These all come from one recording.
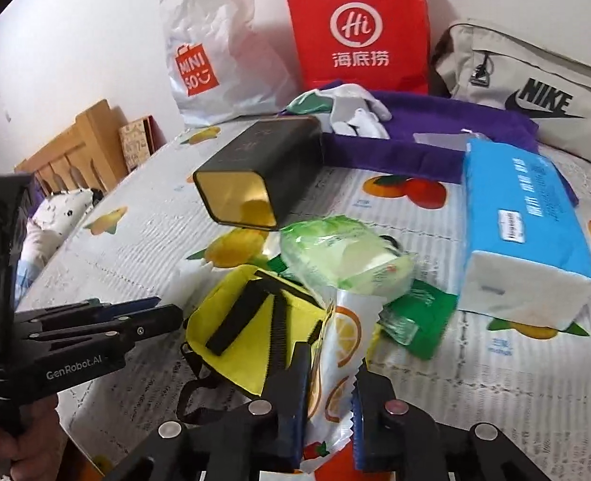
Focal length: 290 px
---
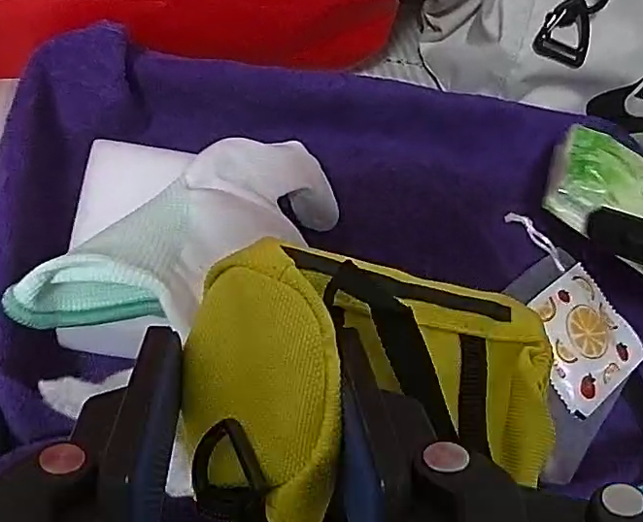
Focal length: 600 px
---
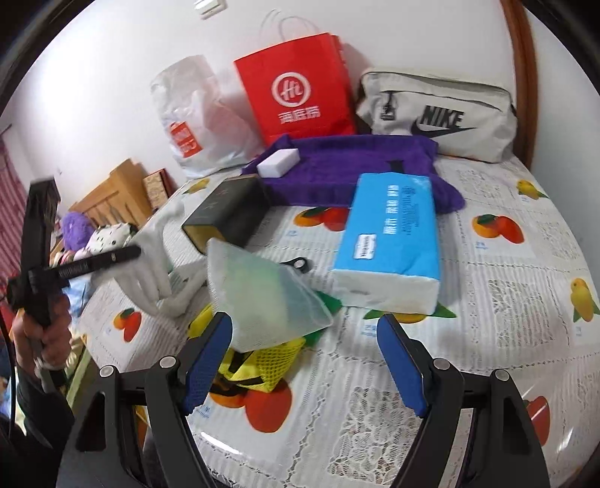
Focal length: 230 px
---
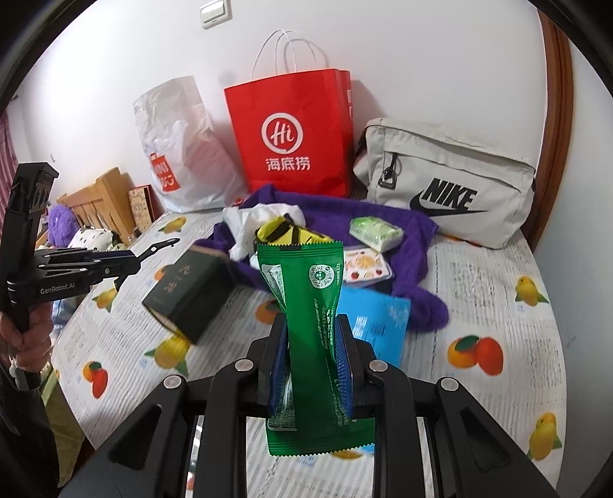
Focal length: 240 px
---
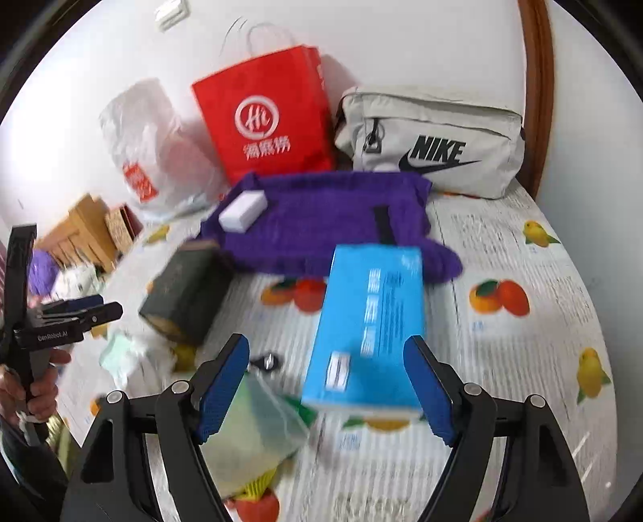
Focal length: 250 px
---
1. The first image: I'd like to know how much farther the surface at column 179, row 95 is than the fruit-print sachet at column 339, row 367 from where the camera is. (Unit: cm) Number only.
42.7
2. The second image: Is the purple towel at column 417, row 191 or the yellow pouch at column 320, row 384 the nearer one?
yellow pouch
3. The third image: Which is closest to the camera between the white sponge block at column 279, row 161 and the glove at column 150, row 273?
glove
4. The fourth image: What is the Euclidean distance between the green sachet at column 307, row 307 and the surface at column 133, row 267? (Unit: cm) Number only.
18.4
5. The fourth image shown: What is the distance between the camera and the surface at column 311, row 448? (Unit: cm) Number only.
8.2
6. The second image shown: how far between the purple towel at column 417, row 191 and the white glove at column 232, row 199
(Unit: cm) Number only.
12.3
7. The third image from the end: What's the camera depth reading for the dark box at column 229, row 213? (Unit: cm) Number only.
27.9
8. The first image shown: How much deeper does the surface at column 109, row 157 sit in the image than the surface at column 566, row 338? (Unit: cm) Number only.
70.2
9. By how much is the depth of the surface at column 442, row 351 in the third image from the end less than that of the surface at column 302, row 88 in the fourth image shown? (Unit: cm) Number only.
17.4
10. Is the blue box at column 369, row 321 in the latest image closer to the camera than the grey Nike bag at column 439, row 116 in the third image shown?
Yes.
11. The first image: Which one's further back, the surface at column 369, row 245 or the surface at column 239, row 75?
surface at column 239, row 75
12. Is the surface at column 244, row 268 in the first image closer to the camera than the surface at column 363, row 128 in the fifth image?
Yes.
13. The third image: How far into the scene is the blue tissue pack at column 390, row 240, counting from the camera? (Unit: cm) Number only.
17.9
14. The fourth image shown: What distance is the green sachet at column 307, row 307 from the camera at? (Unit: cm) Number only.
12.1
